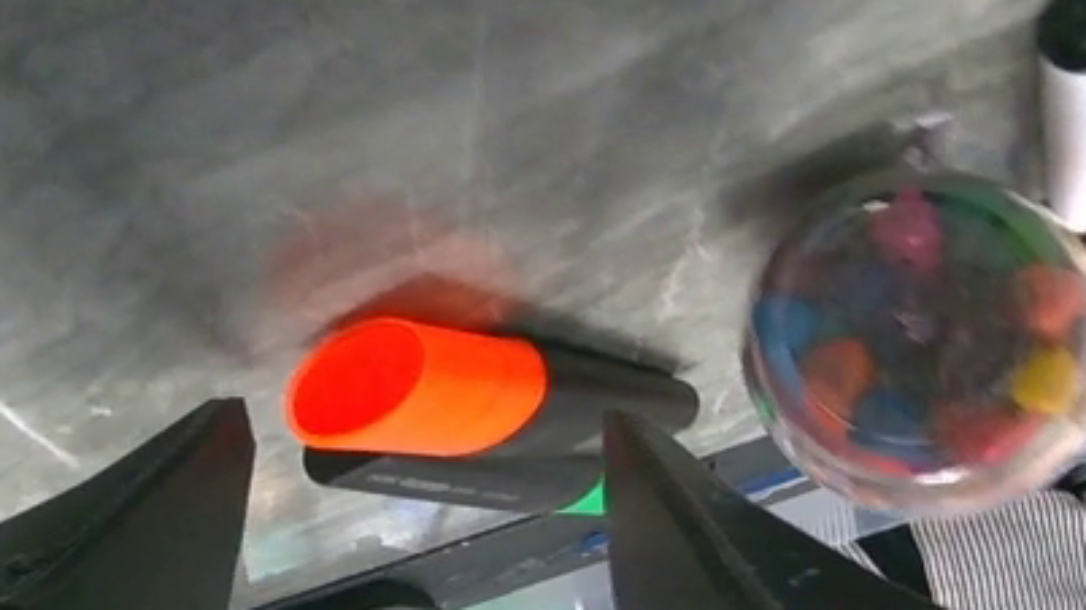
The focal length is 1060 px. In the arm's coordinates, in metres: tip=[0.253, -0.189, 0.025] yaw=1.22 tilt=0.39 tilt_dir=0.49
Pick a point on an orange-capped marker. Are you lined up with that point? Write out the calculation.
Orange-capped marker: pixel (417, 390)
Where the gripper would land: (424, 424)
Gap right in the picture ≈ 0.000 m
Gap up in the picture ≈ 0.009 m
Picture right, in the arm's axes = (cos(yaw), sin(yaw)) = (cos(1.22), sin(1.22)) = (0.344, 0.939)
Picture up, in the arm's axes = (-sin(yaw), cos(yaw)) = (-0.939, 0.344)
Move = gap right × picture right + gap up × picture up = 0.000 × (0.344, 0.939) + 0.009 × (-0.939, 0.344) = (-0.008, 0.003) m
New position = tip + move = (0.253, -0.189) + (-0.008, 0.003) = (0.245, -0.186) m
Length of the move = √((-0.008)² + 0.003²) = 0.009 m
Lined up (within 0.02 m)? 0.009 < 0.02, so yes
